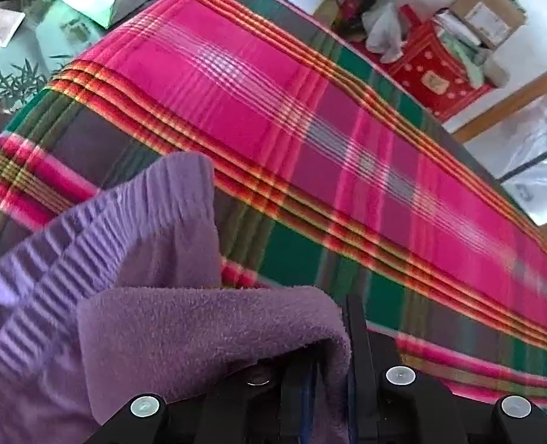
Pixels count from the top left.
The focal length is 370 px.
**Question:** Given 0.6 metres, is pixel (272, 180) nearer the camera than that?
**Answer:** Yes.

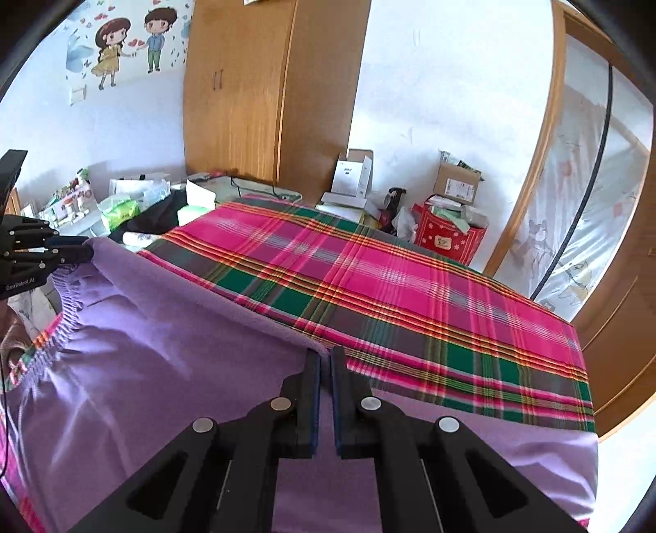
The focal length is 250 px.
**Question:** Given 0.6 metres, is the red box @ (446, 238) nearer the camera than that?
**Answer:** No.

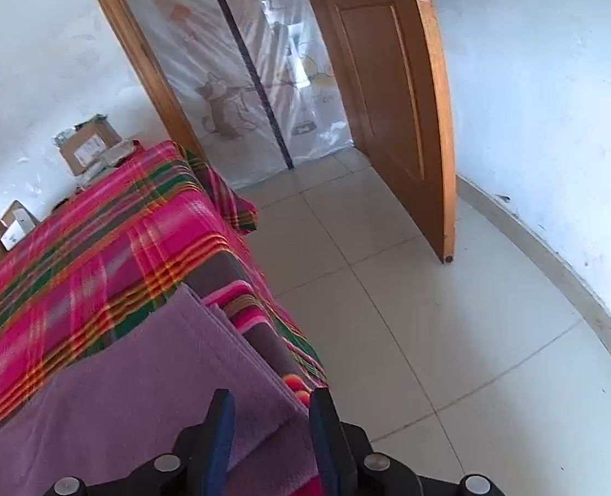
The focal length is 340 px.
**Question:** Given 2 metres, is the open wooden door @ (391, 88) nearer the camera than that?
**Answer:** Yes.

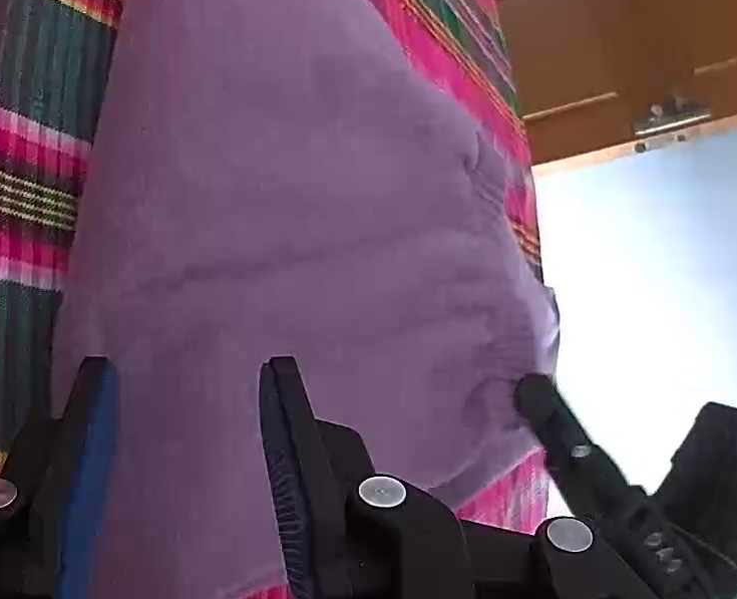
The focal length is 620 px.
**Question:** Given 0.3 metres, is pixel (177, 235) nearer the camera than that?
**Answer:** Yes.

